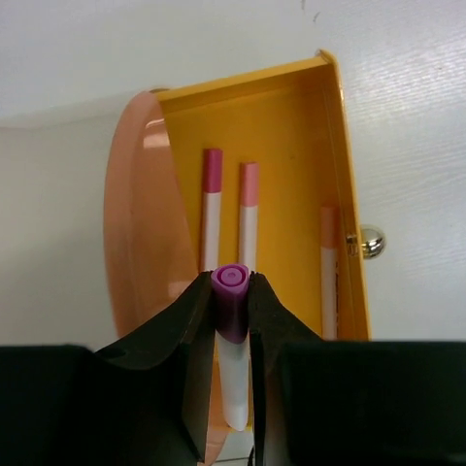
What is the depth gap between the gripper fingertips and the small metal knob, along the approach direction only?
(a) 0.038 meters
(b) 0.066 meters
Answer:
(b)
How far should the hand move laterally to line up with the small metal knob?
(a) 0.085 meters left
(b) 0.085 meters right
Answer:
(b)
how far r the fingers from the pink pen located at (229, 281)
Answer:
0.023 meters
